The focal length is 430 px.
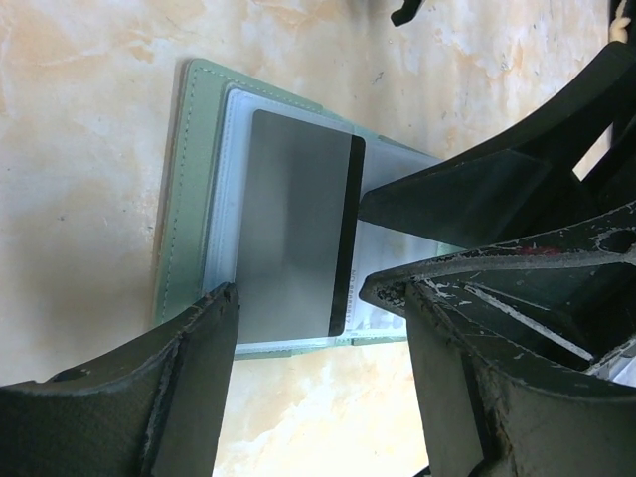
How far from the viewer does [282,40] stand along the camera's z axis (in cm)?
16.9

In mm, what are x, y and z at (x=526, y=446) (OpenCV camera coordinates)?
(30, 30, 62)

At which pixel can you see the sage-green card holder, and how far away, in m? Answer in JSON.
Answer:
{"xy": [182, 189], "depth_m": 0.146}

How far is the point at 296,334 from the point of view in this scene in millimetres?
186

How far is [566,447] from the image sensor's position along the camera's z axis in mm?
54

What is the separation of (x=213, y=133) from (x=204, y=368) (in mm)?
83

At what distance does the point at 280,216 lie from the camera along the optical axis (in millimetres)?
175

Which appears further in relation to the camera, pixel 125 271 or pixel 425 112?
pixel 425 112

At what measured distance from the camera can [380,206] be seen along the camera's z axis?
189 millimetres

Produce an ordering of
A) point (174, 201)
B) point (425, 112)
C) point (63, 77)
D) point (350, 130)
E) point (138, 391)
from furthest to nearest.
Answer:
point (425, 112)
point (350, 130)
point (174, 201)
point (63, 77)
point (138, 391)

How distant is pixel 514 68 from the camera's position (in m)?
0.309

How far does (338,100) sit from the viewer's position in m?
0.192

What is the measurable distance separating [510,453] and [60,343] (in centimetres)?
12.0

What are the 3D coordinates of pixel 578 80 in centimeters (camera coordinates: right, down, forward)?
(10.3, -6.2, 16.7)

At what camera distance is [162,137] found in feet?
0.460

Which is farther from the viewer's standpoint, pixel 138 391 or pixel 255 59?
pixel 255 59

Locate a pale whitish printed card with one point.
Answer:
(382,262)

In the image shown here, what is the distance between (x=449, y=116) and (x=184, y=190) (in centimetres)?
17.4

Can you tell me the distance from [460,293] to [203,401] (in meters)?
0.091
